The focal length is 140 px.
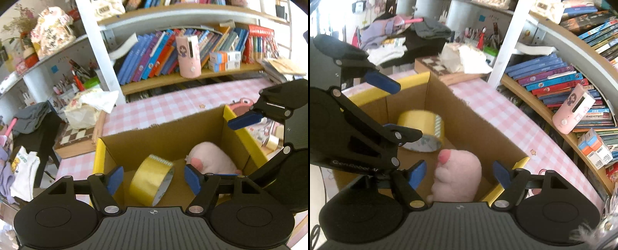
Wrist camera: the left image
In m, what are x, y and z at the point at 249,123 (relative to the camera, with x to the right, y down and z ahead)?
(0.122, -0.013, 0.157)

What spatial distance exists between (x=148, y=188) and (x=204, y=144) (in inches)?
4.67

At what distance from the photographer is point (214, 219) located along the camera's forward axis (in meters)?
0.05

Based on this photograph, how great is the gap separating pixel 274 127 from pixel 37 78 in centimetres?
100.8

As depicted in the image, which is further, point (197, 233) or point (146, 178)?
point (146, 178)

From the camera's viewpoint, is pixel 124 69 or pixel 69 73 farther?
pixel 69 73

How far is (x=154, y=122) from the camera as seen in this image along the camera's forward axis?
0.43m

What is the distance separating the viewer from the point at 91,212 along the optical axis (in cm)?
5.5

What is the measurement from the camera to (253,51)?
563mm

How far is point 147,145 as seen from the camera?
26.3 cm

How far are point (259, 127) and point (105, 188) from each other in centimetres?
40.8

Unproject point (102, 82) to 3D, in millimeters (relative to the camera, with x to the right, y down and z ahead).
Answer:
(-214, -207, 538)

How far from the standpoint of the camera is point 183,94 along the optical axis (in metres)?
0.51

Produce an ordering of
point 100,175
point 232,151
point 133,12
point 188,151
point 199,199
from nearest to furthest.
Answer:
point 199,199 → point 100,175 → point 232,151 → point 188,151 → point 133,12

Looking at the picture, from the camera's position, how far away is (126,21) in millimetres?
436

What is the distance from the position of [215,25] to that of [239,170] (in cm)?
72.9

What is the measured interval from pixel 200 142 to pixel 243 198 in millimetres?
220

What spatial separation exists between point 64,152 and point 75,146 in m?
0.06

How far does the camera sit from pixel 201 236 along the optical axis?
0.139 feet

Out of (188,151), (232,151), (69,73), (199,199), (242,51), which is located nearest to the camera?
(199,199)

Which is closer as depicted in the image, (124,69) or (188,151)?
(188,151)

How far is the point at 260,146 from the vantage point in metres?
0.28

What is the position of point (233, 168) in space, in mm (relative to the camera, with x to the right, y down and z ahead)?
(134, 61, 214)
